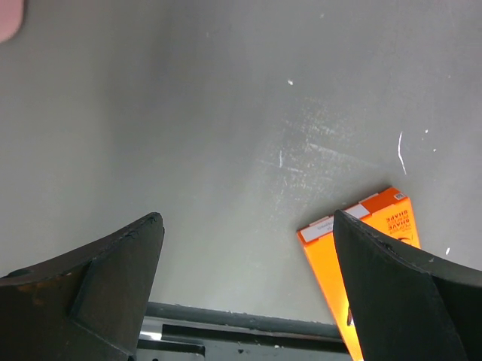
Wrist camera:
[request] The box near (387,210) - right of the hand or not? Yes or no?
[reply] Yes
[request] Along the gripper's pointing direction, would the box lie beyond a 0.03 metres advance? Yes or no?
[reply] Yes
